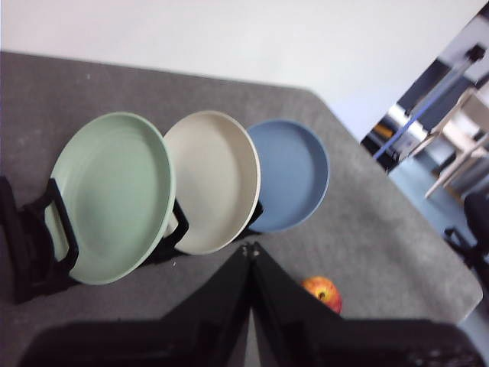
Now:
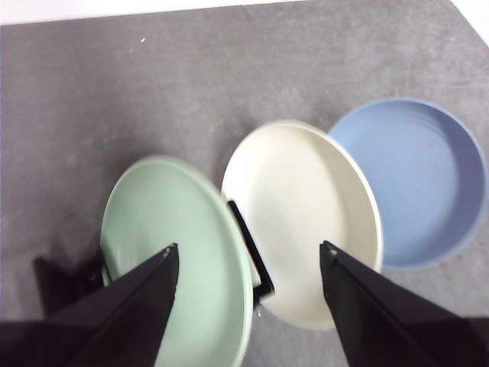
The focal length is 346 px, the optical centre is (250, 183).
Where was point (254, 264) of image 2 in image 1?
[174, 213]
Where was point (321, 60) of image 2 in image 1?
[227, 113]
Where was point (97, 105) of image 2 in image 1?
[47, 110]
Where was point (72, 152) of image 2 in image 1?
[22, 137]
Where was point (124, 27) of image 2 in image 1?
[74, 66]
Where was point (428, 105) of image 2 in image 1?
[293, 123]
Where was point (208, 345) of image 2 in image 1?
[138, 241]
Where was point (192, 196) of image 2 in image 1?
[134, 138]
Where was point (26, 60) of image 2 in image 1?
out of view
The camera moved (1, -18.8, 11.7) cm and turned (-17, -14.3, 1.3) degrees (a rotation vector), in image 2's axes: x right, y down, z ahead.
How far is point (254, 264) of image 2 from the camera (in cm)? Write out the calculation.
In image 1: (174, 213)
Lens distortion: small
Without the rotation = (174, 213) rotated by (17, 14.3, -1.3) degrees = (261, 110)
Shift in y = 110 - 264 = -154 px
Pixels from centre = 110 - 183 = -73 px
Depth = (focal length × move down - pixels from centre × move ahead) / shift = (346 × (-18.8) - (-73) × 11.7) / (-154) = (-6504.8 - (-854.1)) / (-154) = -5650.7 / (-154) = 36.7 cm
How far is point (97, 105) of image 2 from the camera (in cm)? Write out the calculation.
In image 1: (47, 110)
Lens distortion: small
Without the rotation = (47, 110) rotated by (17, 14.3, -1.3) degrees = (133, 11)
Shift in y = 11 - 105 = -94 px
Pixels from centre = 11 - 183 = -172 px
Depth = (focal length × move down - pixels from centre × move ahead) / shift = (346 × (-18.8) - (-172) × 11.7) / (-94) = (-6504.8 - (-2012.4)) / (-94) = -4492.4 / (-94) = 47.8 cm
